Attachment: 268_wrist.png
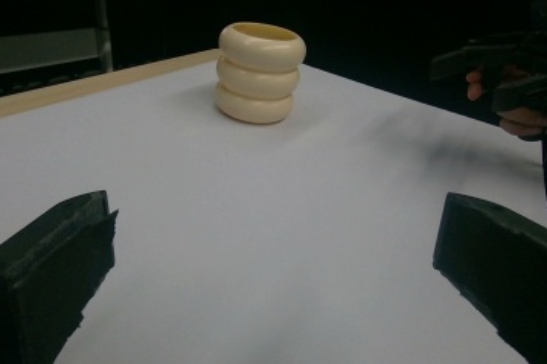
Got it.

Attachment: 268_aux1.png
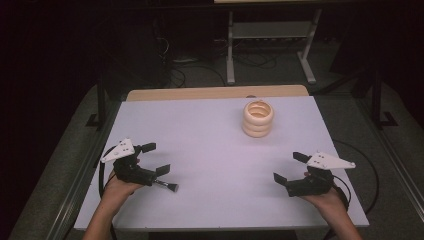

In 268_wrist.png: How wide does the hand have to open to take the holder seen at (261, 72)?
9.7 cm.

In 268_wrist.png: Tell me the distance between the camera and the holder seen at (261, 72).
36.5 cm.

